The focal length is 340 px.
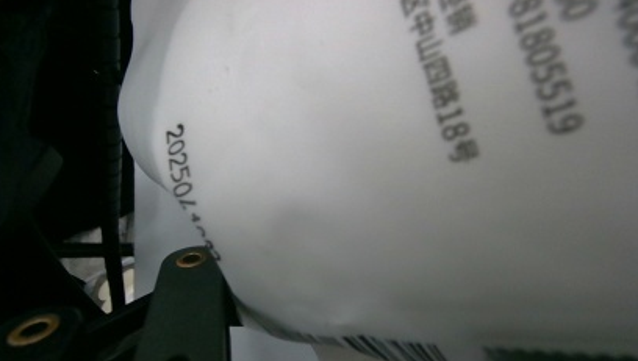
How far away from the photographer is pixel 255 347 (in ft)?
0.52

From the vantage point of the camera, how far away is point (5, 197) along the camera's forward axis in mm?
208

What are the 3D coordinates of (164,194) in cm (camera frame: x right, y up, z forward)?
(-12.1, -1.1, 26.8)

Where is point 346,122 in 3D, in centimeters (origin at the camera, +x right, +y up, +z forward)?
(0.5, 1.0, 5.7)

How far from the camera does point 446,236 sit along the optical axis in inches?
2.12

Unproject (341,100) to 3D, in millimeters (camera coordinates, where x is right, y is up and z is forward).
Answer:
(4, 13, 57)

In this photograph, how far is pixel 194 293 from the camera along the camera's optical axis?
0.07 meters

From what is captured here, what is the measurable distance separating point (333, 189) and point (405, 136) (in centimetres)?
1.6

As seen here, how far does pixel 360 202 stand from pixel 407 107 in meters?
0.02

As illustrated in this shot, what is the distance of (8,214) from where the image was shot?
8.41 inches

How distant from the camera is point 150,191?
278 millimetres

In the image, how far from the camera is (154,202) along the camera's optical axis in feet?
0.87

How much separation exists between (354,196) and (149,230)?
23.0 cm

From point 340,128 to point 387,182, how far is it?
0.039ft

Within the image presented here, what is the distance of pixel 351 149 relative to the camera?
0.06m

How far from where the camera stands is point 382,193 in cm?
5.6
